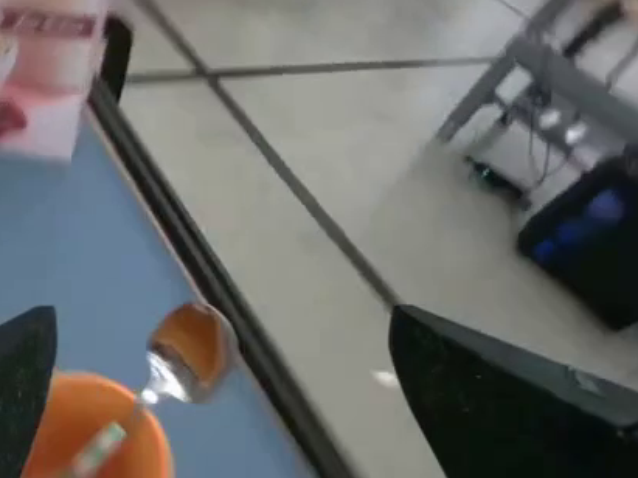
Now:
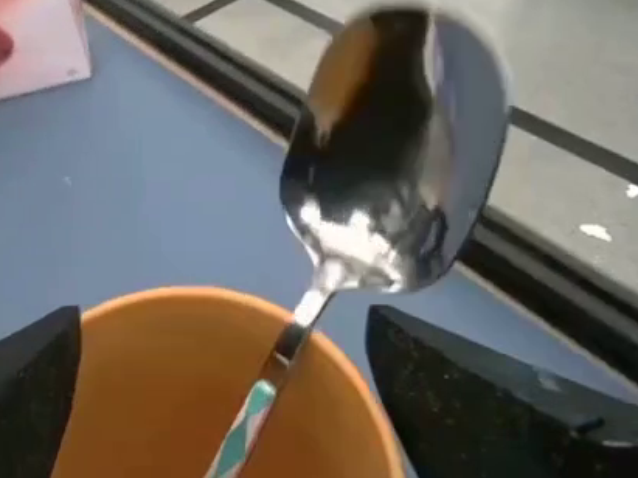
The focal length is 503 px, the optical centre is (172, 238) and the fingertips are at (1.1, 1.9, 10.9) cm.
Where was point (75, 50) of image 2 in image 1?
[66, 144]
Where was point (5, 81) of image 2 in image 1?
[8, 142]
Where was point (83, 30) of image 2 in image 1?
[77, 133]
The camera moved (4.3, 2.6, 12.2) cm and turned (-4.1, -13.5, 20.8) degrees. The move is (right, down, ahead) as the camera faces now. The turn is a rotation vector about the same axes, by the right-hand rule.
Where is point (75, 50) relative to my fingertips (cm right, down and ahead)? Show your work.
Match in image 1: (66, 144)
Lens distortion: small
Corrected for the turn = (66, 144) rotated by (4.1, 13.5, -20.8) degrees = (151, 132)
Shift in y = 132 − 50 = 82 px
Pixels from centre = 132 − 238 = -106 px
Depth = (focal length × move down − pixels from centre × move ahead) ÷ shift = (503 × 2.6 − (-106) × 12.2) ÷ 82 = (1307.8 − (-1293.2)) ÷ 82 = 2601 ÷ 82 = 31.7 cm
Right of the camera = (x − centre x) × depth ÷ focal length = (75 − 172) × 31.7 ÷ 503 = -6.1 cm
Down from the camera = (y − centre y) × depth ÷ focal length = (50 − 238) × 31.7 ÷ 503 = -11.8 cm
Offset = (right, down, depth) − fingertips = (-6.1, -11.8, 31.7) − (1.1, 1.9, 10.9) = (-7.2, -13.7, 20.8) cm
Would the fingertips close on that exact spot? no
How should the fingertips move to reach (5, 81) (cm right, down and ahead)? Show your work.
Match in image 1: (8, 142)
Lens distortion: small
Corrected for the turn = (8, 142) rotated by (4.1, 13.5, -20.8) degrees = (100, 152)
Shift in x = 100 − 5 = 95 px
Pixels from centre = 100 − 172 = -72 px
Depth = (focal length × move right − pixels from centre × move ahead) ÷ shift = (503 × 4.3 − (-72) × 12.2) ÷ 95 = (2162.9 − (-878.4)) ÷ 95 = 3041.3 ÷ 95 = 32.0 cm
Right of the camera = (x − centre x) × depth ÷ focal length = (5 − 172) × 32.0 ÷ 503 = -10.6 cm
Down from the camera = (y − centre y) × depth ÷ focal length = (81 − 238) × 32.0 ÷ 503 = -10.0 cm
Offset = (right, down, depth) − fingertips = (-10.6, -10.0, 32.0) − (1.1, 1.9, 10.9) = (-11.7, -11.9, 21.1) cm
Would the fingertips close on that exact spot? no
